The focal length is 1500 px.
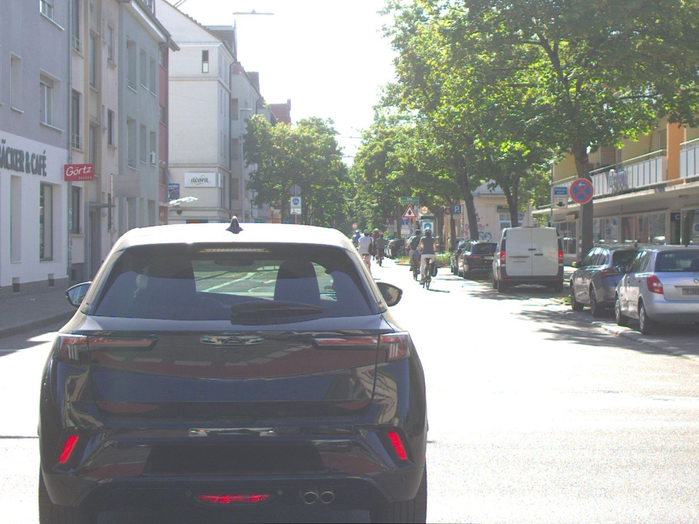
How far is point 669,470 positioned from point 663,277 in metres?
15.6

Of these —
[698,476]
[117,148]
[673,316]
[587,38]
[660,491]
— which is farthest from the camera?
[117,148]

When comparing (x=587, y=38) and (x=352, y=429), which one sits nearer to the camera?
(x=352, y=429)

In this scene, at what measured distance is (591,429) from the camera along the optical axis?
38.2 feet

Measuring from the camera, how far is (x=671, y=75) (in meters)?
32.7

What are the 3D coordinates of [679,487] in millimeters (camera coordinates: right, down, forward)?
(1974, 1335, 8952)

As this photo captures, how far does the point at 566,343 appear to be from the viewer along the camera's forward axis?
22.7 meters

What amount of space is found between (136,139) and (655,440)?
4341 cm

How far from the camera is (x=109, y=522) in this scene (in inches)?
304

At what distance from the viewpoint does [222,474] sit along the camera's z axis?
250 inches

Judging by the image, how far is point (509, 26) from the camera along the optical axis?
34.7 metres

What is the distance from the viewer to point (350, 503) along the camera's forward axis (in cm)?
647

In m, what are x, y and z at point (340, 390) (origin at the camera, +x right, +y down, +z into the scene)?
(-0.04, 0.56, 6.58)

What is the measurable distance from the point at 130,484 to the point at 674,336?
63.6 ft

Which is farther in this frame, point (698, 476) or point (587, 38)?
point (587, 38)

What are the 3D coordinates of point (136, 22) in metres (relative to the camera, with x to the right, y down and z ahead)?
(-7.54, -8.40, 52.87)

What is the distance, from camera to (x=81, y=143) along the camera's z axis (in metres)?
42.3

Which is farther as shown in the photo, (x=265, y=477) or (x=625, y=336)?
(x=625, y=336)

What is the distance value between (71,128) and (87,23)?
5080 millimetres

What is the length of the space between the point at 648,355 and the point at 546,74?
1957 cm

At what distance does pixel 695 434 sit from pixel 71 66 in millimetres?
32030

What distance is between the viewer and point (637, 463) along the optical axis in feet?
32.0

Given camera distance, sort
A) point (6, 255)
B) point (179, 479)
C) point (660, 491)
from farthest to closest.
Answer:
point (6, 255) > point (660, 491) > point (179, 479)
